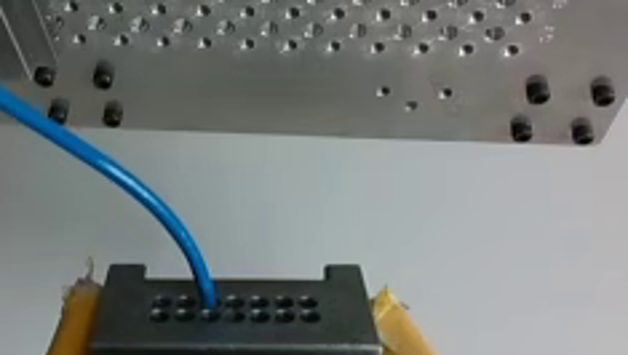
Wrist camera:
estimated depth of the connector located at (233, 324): 11 cm
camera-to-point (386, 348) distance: 12 cm
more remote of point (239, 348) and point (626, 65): point (626, 65)
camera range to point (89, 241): 90 cm
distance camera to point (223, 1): 36 cm
